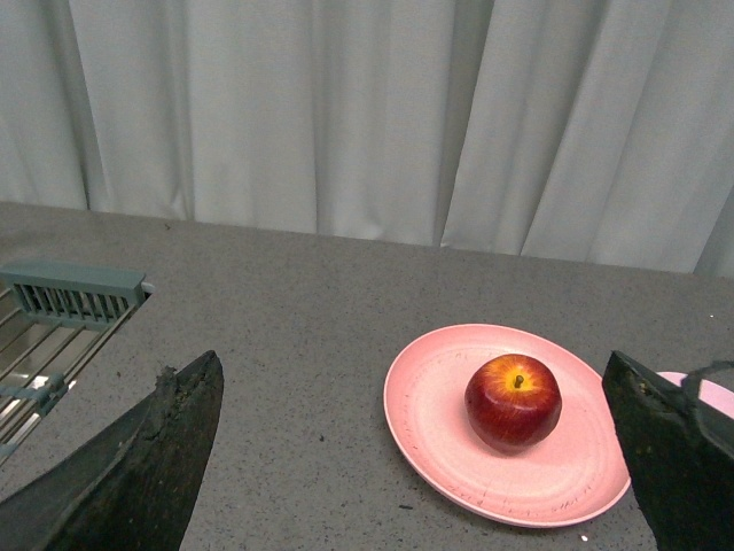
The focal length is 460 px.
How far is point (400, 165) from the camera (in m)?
0.667
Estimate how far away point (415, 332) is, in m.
0.556
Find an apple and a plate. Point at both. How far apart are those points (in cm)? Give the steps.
Apple: pixel (513, 402), depth ≈ 37.5 cm
Plate: pixel (564, 481), depth ≈ 39.0 cm
Offset in the image plane ≈ 8.8 cm
Depth offset = 39.0 − 37.5 = 1.5 cm
Total distance = √(offset in the image plane² + depth offset²) = √(8.8² + 1.5²) = 8.9 cm
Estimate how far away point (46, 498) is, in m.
0.061
